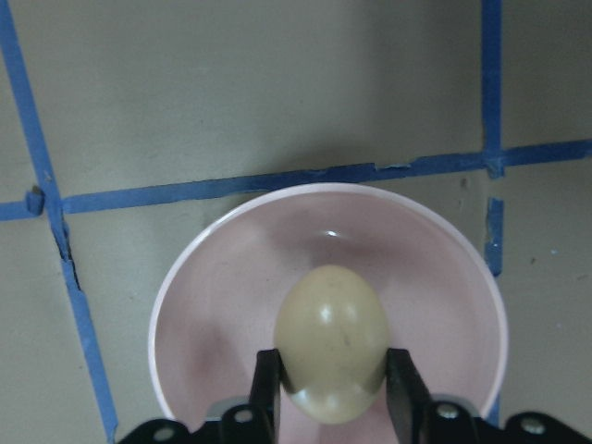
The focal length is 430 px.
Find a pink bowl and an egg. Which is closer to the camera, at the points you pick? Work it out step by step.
Pink bowl: pixel (223, 291), depth: about 22.5 cm
Egg: pixel (331, 338), depth: about 15.9 cm
Comparison: 15.9 < 22.5
Answer: egg
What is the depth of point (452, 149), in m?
0.223
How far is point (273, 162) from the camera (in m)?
0.225
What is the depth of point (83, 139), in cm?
22.2
